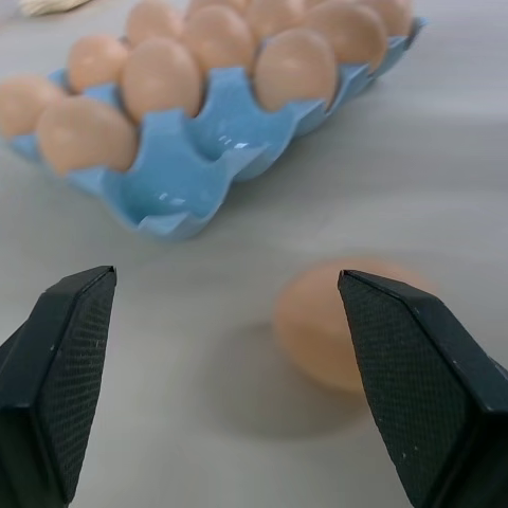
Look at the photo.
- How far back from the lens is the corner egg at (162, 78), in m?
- 0.200 meters, roughly.
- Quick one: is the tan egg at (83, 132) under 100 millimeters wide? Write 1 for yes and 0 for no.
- 1
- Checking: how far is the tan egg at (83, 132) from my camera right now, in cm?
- 18.5 centimeters or so.
